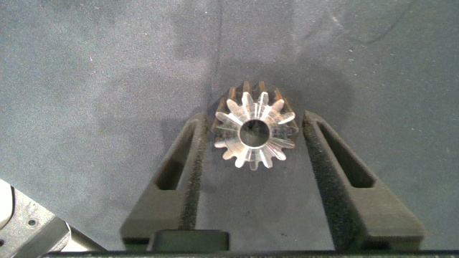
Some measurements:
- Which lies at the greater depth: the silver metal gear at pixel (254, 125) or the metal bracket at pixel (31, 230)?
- The metal bracket.
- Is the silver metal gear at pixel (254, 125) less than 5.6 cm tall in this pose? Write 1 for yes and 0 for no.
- 1
